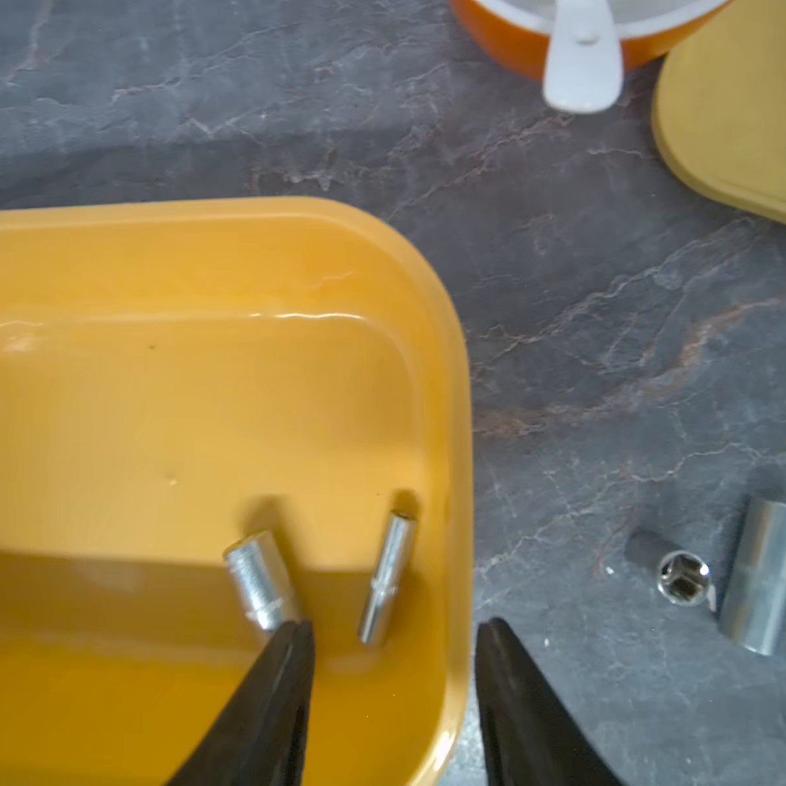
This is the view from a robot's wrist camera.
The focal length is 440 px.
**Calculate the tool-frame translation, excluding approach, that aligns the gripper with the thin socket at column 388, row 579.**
It's 3mm left and 47mm down in the gripper's frame.

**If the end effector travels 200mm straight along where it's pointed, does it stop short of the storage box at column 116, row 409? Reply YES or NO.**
NO.

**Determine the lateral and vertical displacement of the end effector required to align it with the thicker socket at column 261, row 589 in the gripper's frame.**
Move 50mm left and 46mm down.

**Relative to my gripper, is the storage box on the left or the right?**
Left, no doubt.

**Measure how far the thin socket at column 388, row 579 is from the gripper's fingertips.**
About 74mm.

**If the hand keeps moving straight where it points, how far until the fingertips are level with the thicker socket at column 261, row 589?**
About 52mm.

